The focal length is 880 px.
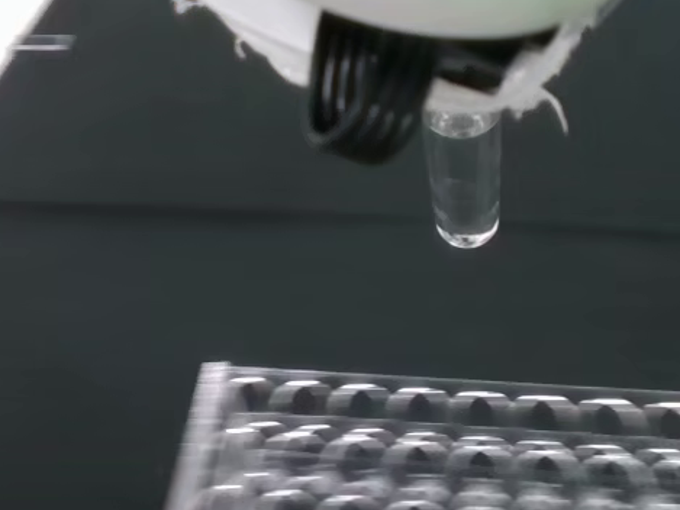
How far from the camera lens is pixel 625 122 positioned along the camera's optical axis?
0.568 m

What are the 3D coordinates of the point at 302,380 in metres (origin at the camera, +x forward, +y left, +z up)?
(0.414, 0.018, -0.059)

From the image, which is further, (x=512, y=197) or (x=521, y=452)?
(x=512, y=197)

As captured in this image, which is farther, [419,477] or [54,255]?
[54,255]

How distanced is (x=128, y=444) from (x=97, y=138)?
24.7cm

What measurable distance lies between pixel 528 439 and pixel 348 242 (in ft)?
0.528

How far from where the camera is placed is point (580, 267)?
0.487 m

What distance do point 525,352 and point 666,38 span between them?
0.303 metres

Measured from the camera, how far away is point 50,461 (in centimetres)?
43.2

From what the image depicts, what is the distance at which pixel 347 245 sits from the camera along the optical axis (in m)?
0.513

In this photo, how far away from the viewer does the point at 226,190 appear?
0.554 m

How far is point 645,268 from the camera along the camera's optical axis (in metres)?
0.483

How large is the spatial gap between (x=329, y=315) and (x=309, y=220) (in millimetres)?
75

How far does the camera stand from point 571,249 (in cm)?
49.6

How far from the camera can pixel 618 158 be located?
545 millimetres

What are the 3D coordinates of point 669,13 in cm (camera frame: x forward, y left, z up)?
(64.8, -24.1, 17.7)

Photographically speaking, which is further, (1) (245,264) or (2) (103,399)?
(1) (245,264)

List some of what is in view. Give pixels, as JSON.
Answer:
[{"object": "tube", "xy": [463, 184]}]
